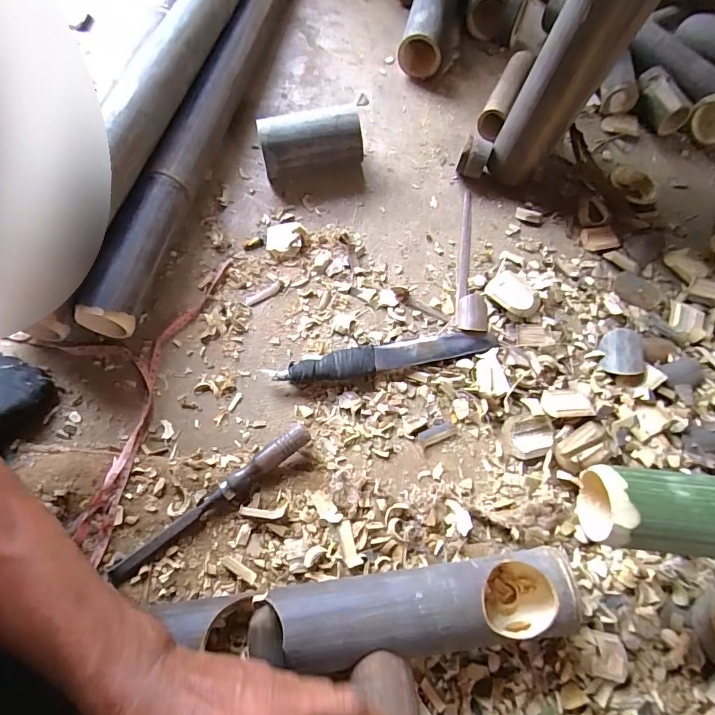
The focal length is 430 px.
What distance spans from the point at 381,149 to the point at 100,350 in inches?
19.40

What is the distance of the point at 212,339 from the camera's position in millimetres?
546

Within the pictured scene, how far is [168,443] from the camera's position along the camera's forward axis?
49.5cm

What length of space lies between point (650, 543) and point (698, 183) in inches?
23.45

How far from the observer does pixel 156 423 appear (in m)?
0.504

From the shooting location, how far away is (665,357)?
0.528 metres

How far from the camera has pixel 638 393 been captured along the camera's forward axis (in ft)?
1.646

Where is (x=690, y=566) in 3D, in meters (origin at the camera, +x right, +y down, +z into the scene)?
(0.347, 0.219, 0.439)

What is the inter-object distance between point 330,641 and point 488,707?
17.2 cm

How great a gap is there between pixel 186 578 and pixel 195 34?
2.192 feet

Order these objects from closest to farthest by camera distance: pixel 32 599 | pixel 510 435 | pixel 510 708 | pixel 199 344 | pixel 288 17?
1. pixel 32 599
2. pixel 510 708
3. pixel 510 435
4. pixel 199 344
5. pixel 288 17

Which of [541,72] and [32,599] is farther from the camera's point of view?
[541,72]

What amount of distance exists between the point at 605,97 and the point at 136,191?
72.2 cm

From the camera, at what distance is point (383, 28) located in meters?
0.768

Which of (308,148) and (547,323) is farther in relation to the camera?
(308,148)

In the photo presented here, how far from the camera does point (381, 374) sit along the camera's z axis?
52.8 centimetres

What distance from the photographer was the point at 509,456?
19.36 inches

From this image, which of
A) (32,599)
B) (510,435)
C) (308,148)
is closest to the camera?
(32,599)

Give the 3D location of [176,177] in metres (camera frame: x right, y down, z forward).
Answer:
(-0.227, -0.225, 0.548)

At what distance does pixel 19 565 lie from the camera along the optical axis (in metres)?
0.244

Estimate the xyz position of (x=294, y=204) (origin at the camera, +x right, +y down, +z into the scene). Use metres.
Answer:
(-0.092, -0.223, 0.634)

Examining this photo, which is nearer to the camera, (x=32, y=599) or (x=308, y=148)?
(x=32, y=599)

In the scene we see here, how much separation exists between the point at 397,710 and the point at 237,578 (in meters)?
0.190
